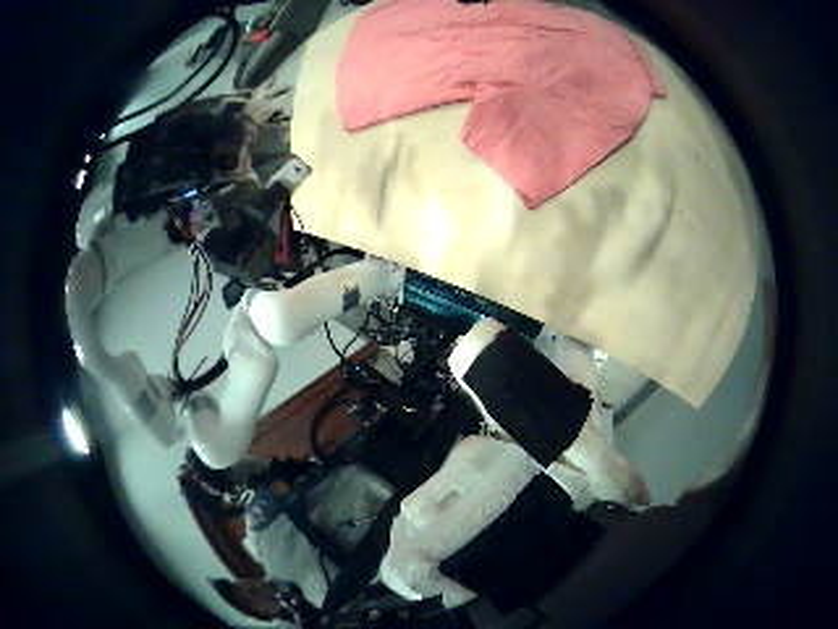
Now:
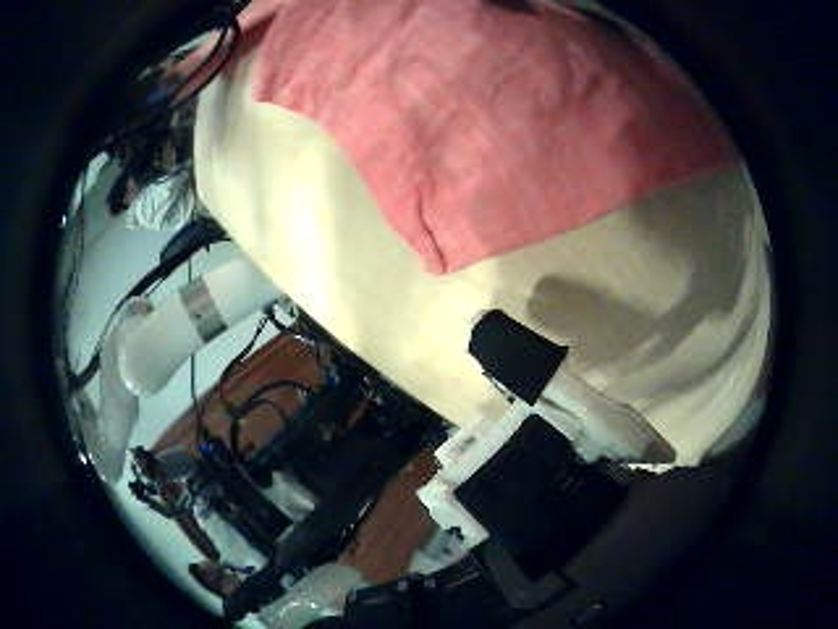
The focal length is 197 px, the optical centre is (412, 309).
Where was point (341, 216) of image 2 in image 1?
[474, 212]
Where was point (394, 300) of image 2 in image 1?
[499, 242]
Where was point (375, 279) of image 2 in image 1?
[490, 235]
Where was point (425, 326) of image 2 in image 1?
[514, 249]
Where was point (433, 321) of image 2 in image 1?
[517, 245]
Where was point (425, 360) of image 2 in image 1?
[515, 269]
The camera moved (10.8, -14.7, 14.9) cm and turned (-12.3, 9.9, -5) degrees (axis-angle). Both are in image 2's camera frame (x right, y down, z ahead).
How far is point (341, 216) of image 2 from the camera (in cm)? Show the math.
Same point in image 1: (474, 212)
Lens distortion: too large to triangulate
Estimated depth ≈ 10.8 cm
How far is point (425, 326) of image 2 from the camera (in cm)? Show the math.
Same point in image 1: (514, 249)
Lens distortion: too large to triangulate
Estimated depth ≈ 12.0 cm
